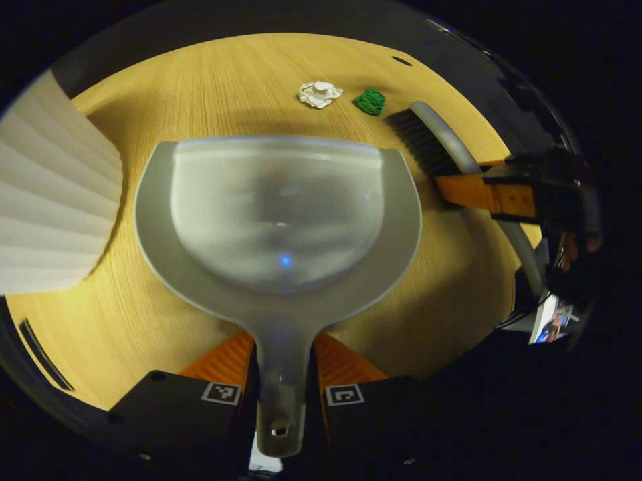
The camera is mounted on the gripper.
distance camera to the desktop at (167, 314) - 122 millimetres
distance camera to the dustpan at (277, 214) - 152 millimetres
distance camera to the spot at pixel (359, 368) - 88 millimetres
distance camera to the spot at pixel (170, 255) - 113 millimetres
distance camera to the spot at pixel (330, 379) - 78 millimetres
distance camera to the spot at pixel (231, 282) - 137 millimetres
